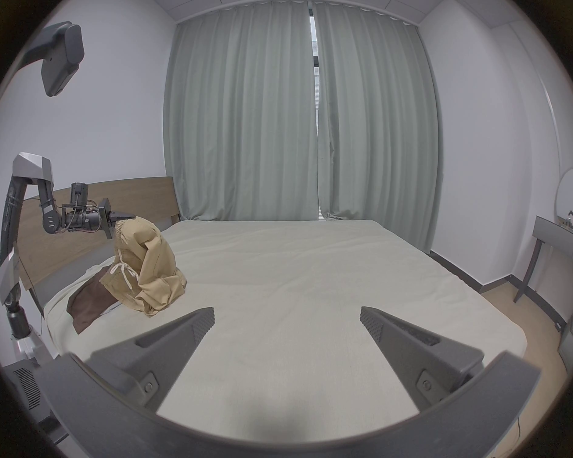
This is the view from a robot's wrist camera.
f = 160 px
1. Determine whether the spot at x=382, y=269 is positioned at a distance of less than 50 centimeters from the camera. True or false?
false
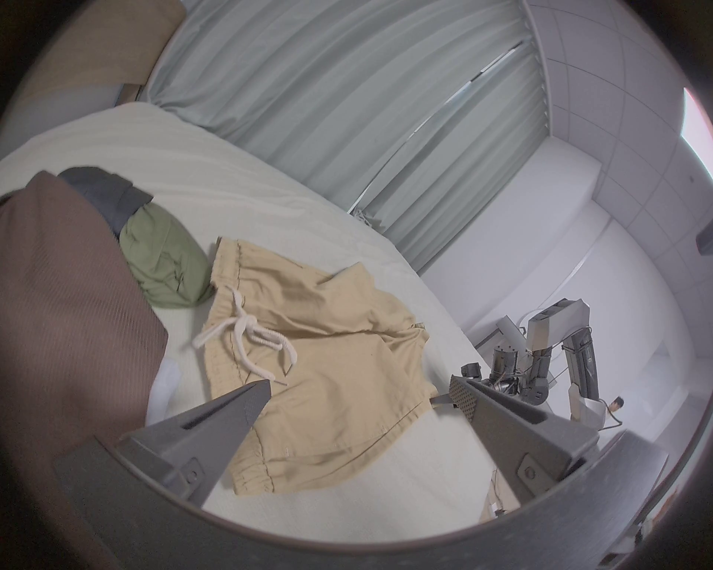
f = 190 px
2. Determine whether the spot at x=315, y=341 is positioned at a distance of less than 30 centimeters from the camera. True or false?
true
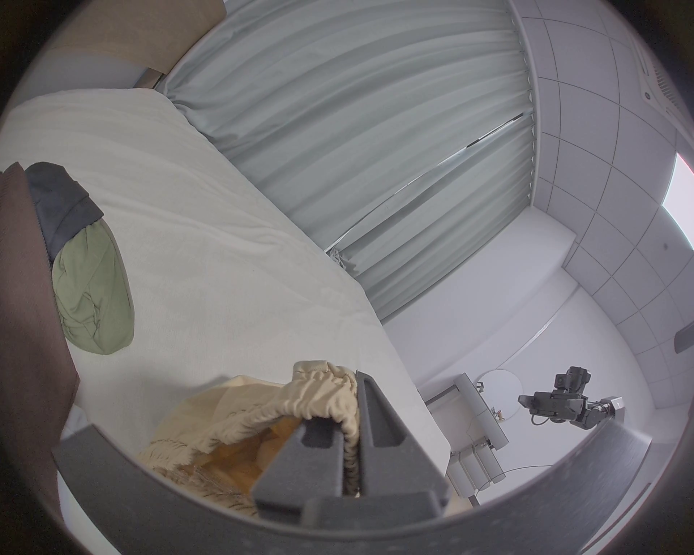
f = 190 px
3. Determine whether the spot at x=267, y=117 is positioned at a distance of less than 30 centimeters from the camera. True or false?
false
